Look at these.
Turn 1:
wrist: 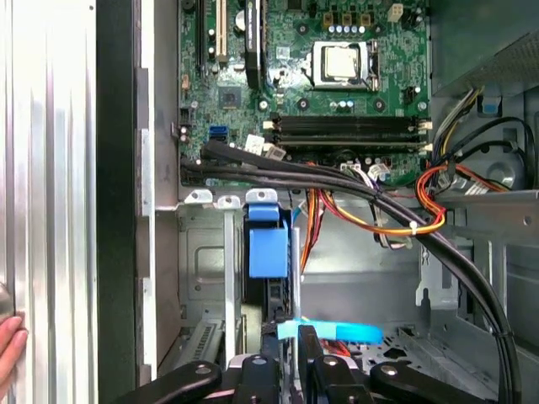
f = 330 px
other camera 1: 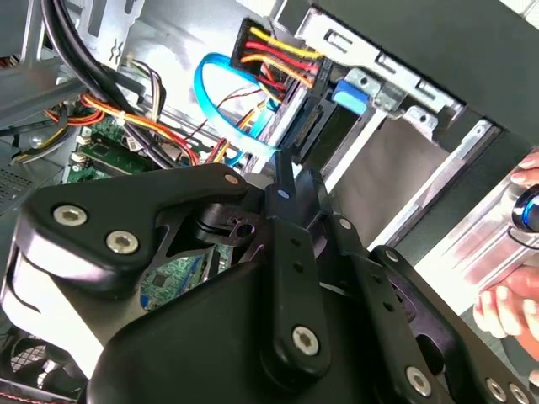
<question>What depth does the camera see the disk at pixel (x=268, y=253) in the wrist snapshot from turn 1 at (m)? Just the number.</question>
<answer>0.181</answer>
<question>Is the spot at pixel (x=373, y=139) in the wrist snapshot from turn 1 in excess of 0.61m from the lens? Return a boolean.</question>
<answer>false</answer>
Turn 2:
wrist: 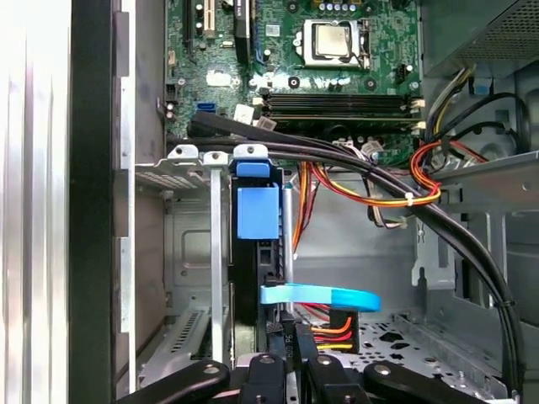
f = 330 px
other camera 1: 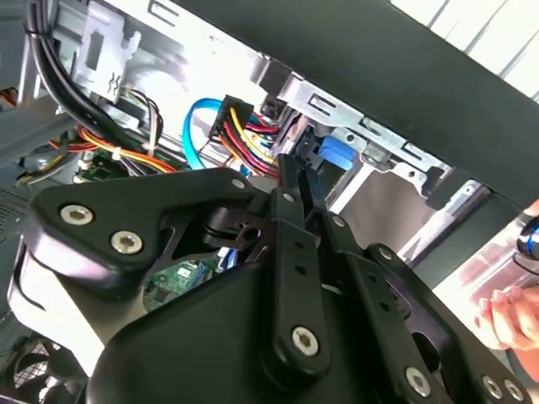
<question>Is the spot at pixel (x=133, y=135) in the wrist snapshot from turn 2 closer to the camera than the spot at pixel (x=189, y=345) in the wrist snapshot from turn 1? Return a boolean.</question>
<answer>true</answer>
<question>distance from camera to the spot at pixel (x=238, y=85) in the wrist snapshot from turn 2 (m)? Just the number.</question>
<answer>0.311</answer>
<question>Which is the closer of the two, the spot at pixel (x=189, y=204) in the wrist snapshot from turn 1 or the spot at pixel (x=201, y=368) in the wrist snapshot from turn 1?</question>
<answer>spot at pixel (x=201, y=368) in the wrist snapshot from turn 1</answer>
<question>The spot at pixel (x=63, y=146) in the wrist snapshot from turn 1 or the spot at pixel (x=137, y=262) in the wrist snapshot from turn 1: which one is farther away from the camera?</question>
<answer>spot at pixel (x=63, y=146) in the wrist snapshot from turn 1</answer>
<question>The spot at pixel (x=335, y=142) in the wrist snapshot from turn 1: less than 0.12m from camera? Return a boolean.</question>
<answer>false</answer>
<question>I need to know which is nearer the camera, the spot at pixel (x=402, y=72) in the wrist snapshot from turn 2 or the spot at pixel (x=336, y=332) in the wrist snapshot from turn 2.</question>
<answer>spot at pixel (x=336, y=332) in the wrist snapshot from turn 2</answer>
